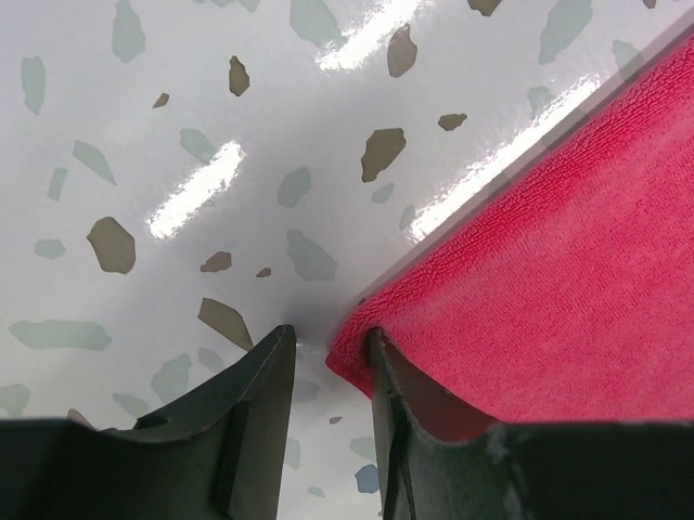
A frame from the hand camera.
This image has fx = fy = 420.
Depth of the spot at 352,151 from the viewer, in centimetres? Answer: around 13.2 cm
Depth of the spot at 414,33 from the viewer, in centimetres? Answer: around 12.2 cm
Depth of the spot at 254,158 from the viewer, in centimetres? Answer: around 13.0 cm
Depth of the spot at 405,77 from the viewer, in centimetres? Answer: around 12.6 cm
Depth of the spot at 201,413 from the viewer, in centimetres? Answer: around 7.5 cm
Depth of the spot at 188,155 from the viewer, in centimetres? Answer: around 12.8 cm
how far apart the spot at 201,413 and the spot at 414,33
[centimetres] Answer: around 11.4 cm
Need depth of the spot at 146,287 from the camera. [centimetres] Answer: around 14.1 cm
